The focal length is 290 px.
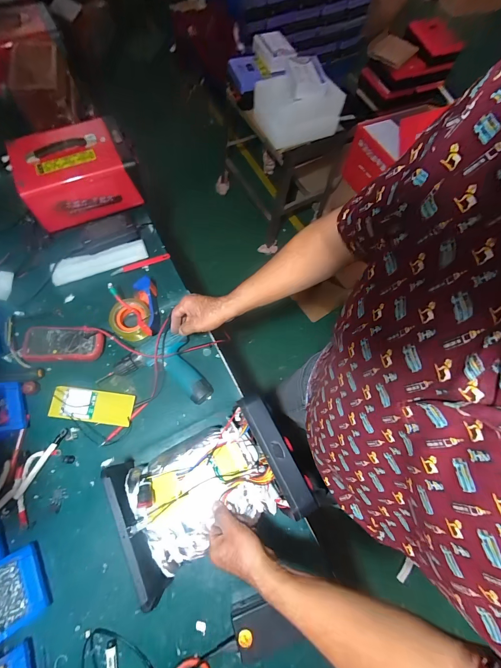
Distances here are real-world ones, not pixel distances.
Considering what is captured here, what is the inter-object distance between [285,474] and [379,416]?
0.965 feet

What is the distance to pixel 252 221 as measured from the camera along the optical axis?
2382 millimetres

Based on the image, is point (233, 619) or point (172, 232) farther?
point (172, 232)

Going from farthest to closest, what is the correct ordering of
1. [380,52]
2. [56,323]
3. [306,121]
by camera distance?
[380,52] > [306,121] > [56,323]

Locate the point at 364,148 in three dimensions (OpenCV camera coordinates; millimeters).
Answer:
(516, -848, 1378)

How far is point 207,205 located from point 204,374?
182.7 cm

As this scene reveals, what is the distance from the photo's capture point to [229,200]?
221.5cm

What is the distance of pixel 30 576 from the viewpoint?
0.51 m

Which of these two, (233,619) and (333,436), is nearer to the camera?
(333,436)

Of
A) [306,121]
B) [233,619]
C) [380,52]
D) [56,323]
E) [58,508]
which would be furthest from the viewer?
[380,52]

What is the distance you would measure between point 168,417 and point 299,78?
1346 millimetres

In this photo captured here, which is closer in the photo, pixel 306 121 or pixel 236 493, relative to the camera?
pixel 236 493

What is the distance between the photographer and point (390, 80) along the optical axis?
1.82 metres

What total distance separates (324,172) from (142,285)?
1778 mm

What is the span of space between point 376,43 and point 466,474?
8.300 feet

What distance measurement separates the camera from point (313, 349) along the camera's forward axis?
63.54 inches

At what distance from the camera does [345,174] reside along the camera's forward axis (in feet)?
5.34

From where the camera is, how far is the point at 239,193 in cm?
217.7

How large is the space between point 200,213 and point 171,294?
1.64 m

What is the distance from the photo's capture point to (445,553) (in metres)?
0.22

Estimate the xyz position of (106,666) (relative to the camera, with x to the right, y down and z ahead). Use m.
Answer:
(-0.258, 0.591, 0.494)

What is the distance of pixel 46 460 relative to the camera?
607 millimetres

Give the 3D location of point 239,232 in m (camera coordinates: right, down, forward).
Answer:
(-0.105, -0.833, 2.423)
